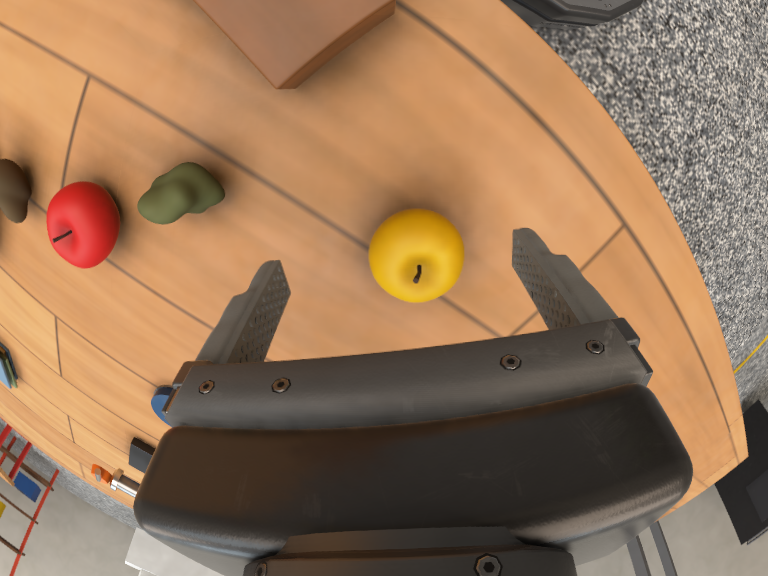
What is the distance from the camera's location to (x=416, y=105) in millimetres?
171

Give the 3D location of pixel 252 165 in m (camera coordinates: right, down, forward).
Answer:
(-0.079, -0.073, 0.189)

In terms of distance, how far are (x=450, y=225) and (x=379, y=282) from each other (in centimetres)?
5.0

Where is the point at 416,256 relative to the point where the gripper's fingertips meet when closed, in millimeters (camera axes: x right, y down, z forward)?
(10, -4, 15)

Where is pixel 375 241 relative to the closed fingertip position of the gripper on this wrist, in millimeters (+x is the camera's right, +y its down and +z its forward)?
(-11, -12, 22)

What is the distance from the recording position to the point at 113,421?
0.355 meters

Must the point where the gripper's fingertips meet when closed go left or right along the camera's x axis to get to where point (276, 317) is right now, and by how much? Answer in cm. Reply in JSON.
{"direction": "left", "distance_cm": 5.4}

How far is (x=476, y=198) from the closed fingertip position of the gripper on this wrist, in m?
0.074

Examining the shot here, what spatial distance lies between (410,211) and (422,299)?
5.0 cm

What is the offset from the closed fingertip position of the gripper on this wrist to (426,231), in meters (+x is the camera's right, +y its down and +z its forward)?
(0.015, -0.016, 0.010)

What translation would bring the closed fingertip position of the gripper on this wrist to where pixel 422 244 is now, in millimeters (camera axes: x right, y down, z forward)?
(13, -9, 10)

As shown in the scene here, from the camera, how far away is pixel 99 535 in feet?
11.533

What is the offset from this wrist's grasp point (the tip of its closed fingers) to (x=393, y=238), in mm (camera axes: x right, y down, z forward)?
(-1, -13, 13)

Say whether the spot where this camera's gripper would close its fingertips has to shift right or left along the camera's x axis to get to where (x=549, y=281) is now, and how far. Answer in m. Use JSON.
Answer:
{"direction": "right", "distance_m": 0.053}

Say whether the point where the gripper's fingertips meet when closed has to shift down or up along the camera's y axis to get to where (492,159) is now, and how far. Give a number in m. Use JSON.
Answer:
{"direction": "up", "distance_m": 0.062}

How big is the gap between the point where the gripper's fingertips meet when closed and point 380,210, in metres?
0.054

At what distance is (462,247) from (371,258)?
0.164ft

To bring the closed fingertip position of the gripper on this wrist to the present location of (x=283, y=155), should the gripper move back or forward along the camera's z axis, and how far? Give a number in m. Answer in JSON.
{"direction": "forward", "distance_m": 0.023}

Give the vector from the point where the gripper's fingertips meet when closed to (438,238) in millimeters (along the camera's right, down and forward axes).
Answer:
(21, -13, 11)

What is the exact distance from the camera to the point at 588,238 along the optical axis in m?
0.211
